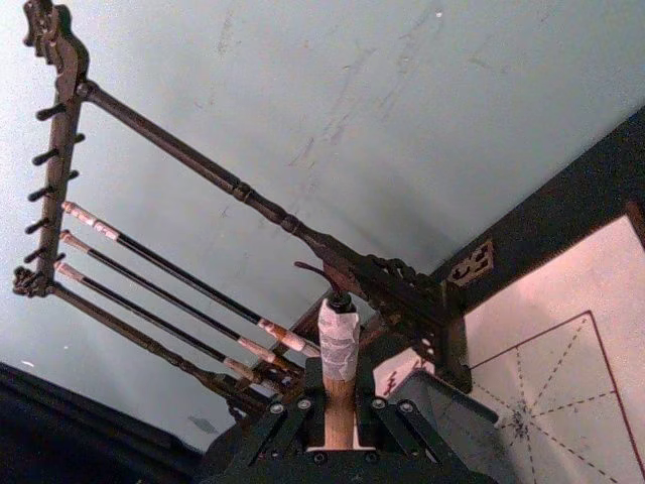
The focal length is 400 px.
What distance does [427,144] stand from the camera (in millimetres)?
337

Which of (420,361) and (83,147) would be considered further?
(83,147)

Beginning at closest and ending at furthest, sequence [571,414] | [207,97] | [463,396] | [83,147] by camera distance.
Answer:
[571,414]
[463,396]
[207,97]
[83,147]

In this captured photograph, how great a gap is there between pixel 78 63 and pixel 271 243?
0.849 feet

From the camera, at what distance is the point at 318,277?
476 millimetres

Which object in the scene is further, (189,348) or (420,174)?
(189,348)

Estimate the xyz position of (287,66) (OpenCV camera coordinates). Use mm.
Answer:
(-27, -145, 324)

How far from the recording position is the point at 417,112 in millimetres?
322

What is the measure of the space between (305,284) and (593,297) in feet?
1.045

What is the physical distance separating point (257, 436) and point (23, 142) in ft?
1.626

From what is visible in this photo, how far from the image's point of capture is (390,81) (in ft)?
1.024

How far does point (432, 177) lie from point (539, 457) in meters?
0.229

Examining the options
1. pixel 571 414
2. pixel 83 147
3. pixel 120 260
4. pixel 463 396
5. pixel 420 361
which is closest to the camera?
pixel 571 414

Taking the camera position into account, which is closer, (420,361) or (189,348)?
(420,361)

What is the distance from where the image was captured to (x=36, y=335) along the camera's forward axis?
0.778 m

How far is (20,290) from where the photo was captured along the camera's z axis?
42.5 cm

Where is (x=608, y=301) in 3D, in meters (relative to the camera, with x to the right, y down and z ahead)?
(0.156, 0.032, 0.212)

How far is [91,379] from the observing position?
84.9cm

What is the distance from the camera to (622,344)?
0.193m

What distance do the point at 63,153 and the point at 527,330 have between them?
35.0 cm

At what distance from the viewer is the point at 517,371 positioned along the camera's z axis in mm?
240

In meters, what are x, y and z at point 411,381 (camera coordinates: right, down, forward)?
(0.051, 0.077, 0.218)

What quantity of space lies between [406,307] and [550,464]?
12.8 centimetres
